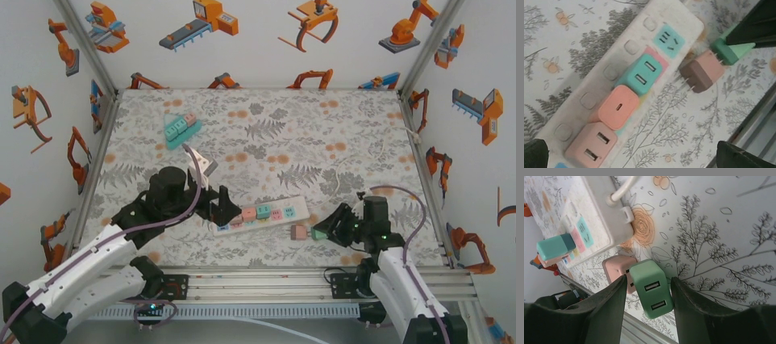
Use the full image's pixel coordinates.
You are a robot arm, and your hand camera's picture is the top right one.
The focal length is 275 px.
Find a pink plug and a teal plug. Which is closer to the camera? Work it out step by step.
Pink plug: pixel (590, 145), depth ~ 23.4 cm
Teal plug: pixel (644, 73), depth ~ 26.6 cm
Depths: 23.4 < 26.6
Answer: pink plug
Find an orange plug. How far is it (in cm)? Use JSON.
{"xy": [619, 105], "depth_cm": 25.6}
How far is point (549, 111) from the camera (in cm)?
30.2
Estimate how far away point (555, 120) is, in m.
0.273
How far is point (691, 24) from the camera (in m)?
0.356
